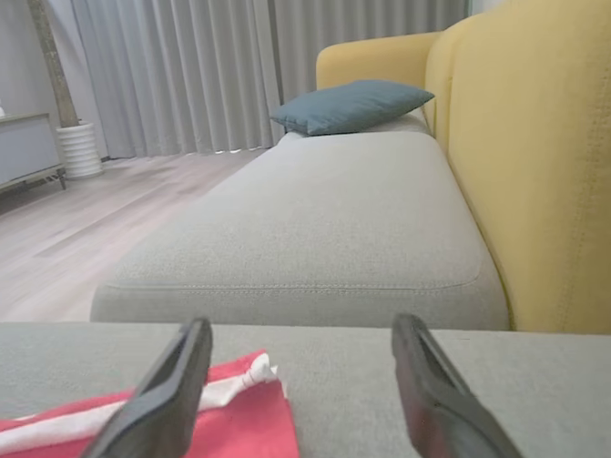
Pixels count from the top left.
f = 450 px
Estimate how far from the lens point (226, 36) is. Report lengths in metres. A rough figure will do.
3.7m

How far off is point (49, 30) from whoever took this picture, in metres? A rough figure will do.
3.2m

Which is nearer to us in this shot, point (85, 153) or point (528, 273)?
point (528, 273)

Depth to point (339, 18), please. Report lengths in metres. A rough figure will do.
3.5m

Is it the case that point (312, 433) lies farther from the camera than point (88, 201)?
no

